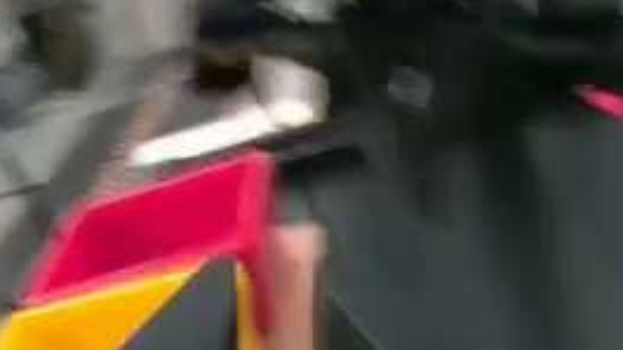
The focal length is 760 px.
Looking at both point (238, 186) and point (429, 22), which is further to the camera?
point (238, 186)

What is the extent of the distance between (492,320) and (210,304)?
1.356ft

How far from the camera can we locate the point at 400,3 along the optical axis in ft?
1.061

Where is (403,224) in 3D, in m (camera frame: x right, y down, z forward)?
(0.067, 0.037, 0.593)

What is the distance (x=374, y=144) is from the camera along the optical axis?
0.323 meters

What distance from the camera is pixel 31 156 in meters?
3.451

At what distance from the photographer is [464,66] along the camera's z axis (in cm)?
32.5

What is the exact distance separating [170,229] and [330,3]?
0.900 feet

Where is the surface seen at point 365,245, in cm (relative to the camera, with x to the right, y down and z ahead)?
(3.8, 5.3, 58.4)

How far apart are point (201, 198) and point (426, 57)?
0.260 metres

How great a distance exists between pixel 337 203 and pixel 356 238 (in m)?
0.061

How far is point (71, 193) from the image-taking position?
9.526 ft

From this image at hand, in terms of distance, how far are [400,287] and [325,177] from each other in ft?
0.612

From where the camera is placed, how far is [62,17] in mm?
3820

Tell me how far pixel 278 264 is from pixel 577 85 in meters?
0.315

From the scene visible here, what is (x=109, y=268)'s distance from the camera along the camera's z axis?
21.64 inches

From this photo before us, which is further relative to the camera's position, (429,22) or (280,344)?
(280,344)

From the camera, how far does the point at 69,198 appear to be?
2.869 meters

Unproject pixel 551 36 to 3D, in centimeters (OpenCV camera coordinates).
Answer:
(10.1, -6.0, 34.3)

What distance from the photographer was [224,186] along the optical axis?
1.765 feet
